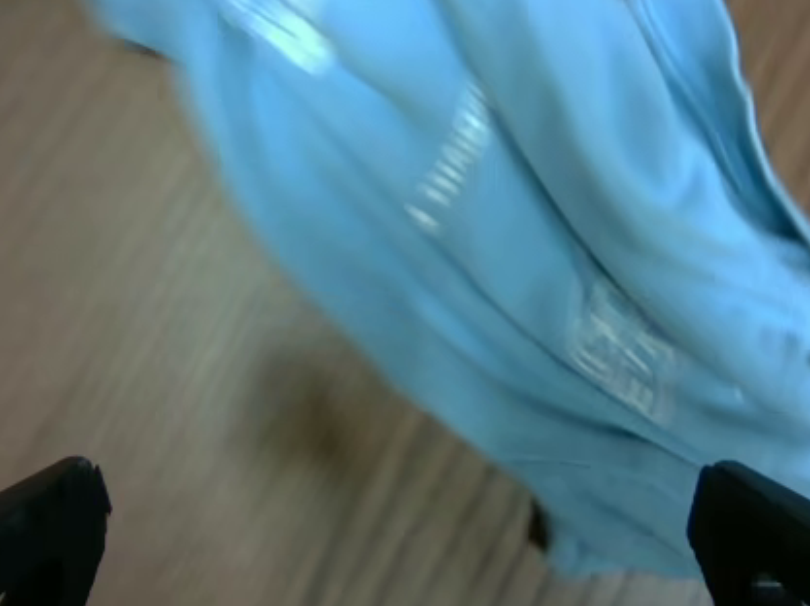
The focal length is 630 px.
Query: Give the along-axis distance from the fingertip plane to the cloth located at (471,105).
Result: around 108 mm
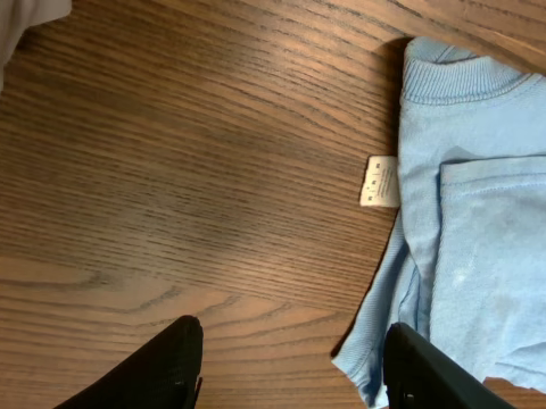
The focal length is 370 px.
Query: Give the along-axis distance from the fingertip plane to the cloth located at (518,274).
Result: around 90 mm
